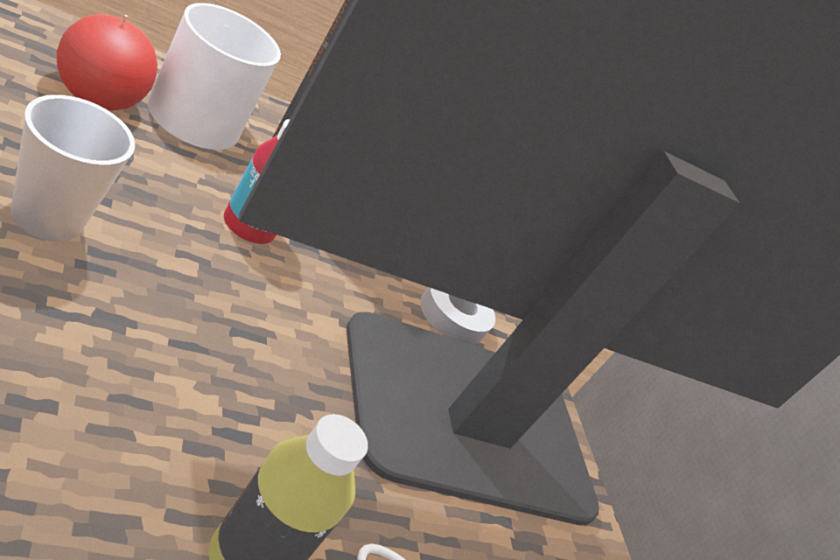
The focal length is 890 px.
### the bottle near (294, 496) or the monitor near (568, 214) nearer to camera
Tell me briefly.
The bottle is closer.

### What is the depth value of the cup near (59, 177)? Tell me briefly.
Depth: 58.8 centimeters.

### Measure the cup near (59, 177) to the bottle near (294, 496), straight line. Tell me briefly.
It's about 28.0 centimeters.

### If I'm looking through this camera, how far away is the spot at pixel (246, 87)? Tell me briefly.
The depth is 78.7 centimeters.

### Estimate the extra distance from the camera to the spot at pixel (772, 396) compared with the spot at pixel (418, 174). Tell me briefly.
It's 20.3 centimeters farther away.

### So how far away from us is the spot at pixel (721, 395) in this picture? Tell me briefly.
Around 114.6 centimeters.

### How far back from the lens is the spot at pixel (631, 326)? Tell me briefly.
The camera is 67.8 centimeters from the spot at pixel (631, 326).

